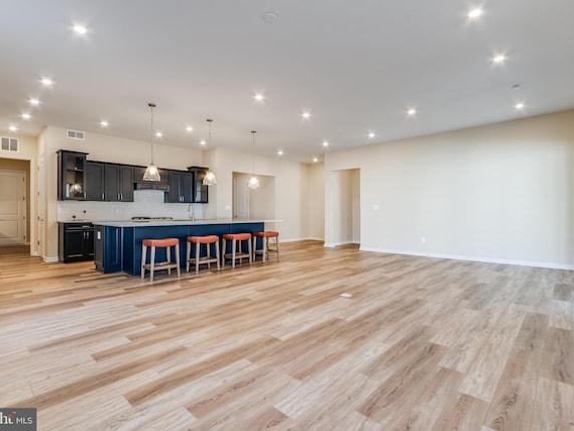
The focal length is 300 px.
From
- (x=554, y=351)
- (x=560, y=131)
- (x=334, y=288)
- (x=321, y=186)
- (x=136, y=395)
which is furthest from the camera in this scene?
(x=321, y=186)

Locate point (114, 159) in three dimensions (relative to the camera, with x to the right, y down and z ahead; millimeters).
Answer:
(-4123, -1329, 7299)

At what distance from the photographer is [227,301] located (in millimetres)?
3685

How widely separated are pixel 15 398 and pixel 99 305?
1833 mm

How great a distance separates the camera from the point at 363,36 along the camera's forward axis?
10.2ft

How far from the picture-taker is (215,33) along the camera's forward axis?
3.08 metres

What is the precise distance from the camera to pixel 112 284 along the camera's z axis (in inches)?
179

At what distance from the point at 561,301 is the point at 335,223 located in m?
6.01

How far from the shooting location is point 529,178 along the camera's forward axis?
19.1 ft

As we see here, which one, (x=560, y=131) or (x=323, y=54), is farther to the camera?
(x=560, y=131)

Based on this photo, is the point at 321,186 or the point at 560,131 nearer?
the point at 560,131

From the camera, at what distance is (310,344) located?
251 centimetres

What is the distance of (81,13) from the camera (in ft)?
9.10

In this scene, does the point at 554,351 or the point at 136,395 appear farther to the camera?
the point at 554,351

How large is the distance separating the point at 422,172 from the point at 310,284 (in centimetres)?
448

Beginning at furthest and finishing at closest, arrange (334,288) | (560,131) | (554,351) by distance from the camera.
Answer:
1. (560,131)
2. (334,288)
3. (554,351)

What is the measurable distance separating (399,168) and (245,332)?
6.29 metres

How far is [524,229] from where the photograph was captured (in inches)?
232

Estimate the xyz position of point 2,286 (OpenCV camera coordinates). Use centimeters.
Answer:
(-404, 100, 435)

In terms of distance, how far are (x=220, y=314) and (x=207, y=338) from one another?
0.60m

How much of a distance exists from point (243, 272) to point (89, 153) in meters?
4.58

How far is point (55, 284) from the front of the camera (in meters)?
4.50

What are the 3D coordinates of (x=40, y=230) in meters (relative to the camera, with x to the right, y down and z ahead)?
(-5.62, 0.34, 6.98)
